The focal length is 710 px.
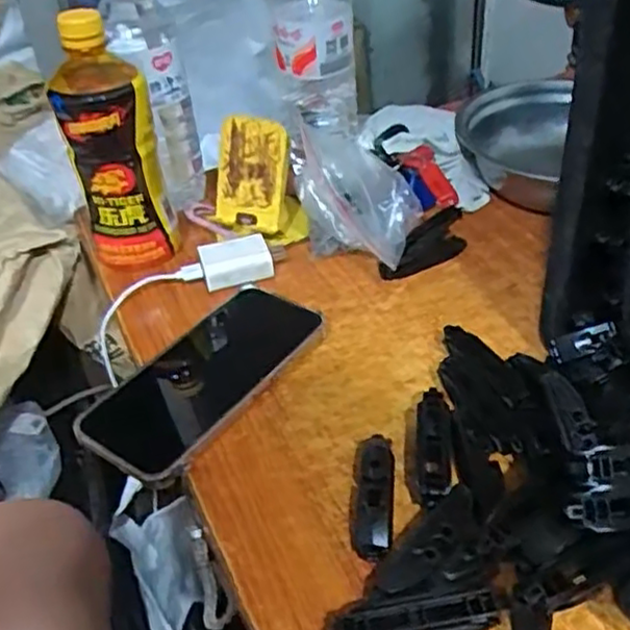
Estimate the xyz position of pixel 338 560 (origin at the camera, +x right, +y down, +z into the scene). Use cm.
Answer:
(1.3, 12.8, 37.1)

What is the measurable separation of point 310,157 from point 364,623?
1.151ft

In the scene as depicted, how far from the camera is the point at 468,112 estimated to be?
0.65m

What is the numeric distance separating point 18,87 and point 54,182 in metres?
0.45

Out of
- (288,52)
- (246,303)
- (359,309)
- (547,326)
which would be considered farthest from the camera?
(246,303)

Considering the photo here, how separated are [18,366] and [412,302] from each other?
379 millimetres

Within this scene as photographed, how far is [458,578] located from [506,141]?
462 mm

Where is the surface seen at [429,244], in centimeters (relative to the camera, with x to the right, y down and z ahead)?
(9.3, -5.8, 57.2)

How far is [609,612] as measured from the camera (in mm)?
334

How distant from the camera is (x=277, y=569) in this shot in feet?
1.21

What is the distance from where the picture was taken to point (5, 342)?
2.221 ft

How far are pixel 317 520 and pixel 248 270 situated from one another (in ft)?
0.73

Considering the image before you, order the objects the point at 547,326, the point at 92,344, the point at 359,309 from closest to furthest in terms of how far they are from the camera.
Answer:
the point at 547,326 → the point at 359,309 → the point at 92,344

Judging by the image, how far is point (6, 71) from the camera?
124.9 centimetres

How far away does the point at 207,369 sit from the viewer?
2.351 ft

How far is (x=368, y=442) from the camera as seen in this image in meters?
0.42

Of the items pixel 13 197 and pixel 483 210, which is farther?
pixel 13 197

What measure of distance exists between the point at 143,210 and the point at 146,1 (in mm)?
178

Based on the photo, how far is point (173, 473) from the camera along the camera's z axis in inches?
16.37

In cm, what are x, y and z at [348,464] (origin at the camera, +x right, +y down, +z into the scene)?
(2.0, 8.8, 41.7)

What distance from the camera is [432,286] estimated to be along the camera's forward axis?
541mm

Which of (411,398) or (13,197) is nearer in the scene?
(411,398)

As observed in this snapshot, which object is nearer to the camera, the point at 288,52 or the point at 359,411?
the point at 359,411
